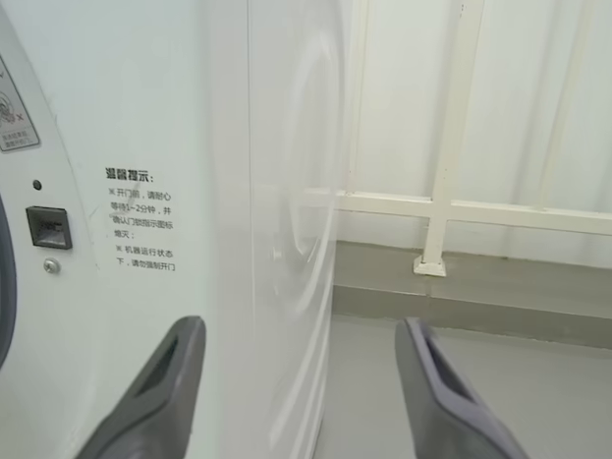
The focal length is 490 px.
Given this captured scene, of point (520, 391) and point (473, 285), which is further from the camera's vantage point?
point (473, 285)

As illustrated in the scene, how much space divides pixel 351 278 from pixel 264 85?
2.672 ft

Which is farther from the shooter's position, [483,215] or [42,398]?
[483,215]

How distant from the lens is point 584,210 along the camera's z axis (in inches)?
42.04

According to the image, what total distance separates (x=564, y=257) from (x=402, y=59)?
0.607m

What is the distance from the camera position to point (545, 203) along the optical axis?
41.77 inches

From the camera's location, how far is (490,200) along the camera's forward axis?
1.093 metres

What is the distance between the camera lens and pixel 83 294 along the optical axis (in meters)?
0.248

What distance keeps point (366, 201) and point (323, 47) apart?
0.658m

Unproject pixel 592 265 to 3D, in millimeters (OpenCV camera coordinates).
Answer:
(677, 87, 1160)

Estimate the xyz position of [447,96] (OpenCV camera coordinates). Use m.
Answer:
(0.268, -0.253, 0.944)

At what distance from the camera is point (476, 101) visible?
102.6 cm

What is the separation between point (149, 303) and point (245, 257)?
54mm

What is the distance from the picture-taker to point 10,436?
306 millimetres

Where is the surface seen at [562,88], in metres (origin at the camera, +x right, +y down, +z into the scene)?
(0.504, -0.277, 0.978)

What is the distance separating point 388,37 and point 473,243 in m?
0.520

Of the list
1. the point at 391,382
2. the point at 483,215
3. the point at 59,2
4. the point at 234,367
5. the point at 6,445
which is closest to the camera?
the point at 59,2

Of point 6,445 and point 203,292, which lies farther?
point 6,445

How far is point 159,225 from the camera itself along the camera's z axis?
205 millimetres

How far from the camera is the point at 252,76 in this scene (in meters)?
0.229

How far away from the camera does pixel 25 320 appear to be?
0.876 ft

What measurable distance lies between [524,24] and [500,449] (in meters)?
1.067

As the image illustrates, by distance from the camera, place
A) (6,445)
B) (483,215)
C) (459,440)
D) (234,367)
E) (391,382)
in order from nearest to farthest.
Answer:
(459,440), (234,367), (6,445), (391,382), (483,215)
